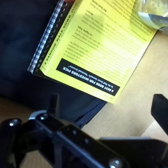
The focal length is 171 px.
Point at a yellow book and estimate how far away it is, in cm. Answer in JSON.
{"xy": [94, 54], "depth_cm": 27.4}
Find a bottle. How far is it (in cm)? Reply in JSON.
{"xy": [166, 25], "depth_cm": 23.1}
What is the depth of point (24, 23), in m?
0.262
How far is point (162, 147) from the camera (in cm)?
9.0
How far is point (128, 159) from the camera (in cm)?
8.2
